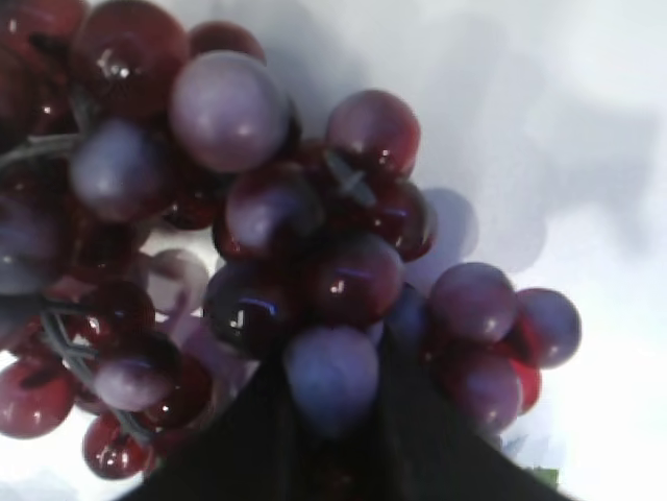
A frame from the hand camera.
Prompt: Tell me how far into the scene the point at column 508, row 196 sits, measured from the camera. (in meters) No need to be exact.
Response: 0.14

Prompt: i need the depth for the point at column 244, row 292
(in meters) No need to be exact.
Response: 0.09

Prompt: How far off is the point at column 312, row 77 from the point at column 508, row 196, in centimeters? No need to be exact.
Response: 6

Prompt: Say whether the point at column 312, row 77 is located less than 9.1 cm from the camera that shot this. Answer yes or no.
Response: no

